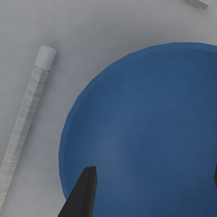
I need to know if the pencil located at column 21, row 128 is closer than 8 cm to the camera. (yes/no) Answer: no
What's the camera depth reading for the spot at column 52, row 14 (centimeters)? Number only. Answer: 17.6
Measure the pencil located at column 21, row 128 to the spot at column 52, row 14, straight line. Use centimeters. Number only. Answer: 7.8
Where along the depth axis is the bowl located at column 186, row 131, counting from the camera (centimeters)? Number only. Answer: 16.6
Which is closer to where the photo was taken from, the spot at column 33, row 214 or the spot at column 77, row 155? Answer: spot at column 77, row 155
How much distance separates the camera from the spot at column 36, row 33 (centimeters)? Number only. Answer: 18.1
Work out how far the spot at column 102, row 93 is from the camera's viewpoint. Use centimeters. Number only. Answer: 15.1
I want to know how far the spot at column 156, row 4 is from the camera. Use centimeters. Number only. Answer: 16.0
